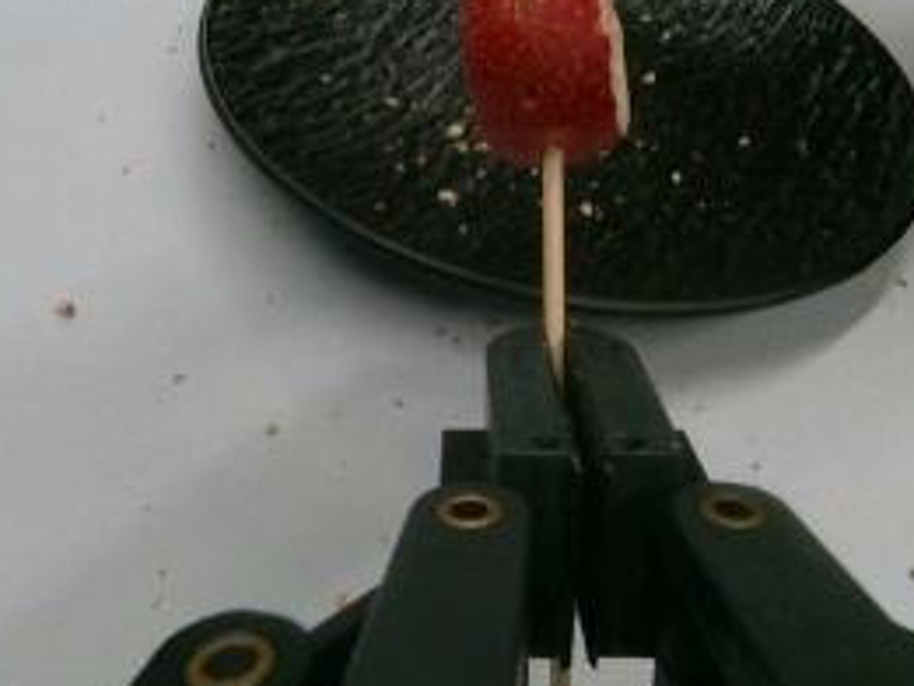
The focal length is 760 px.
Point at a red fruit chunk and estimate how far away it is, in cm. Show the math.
Position in the image: (541, 29)
Endpoints: (467, 57), (621, 42)
Span in the image = √((621 − 467)² + (57 − 42)²) = 155 px
Actual span ≈ 2.0 cm
Distance = focal length × actual span / span in the image = 760 × 2.0 / 155 = 9.8 cm
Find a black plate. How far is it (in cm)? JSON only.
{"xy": [758, 190], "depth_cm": 20.4}
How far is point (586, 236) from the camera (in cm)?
18.4
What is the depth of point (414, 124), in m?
0.21
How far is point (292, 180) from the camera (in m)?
0.17
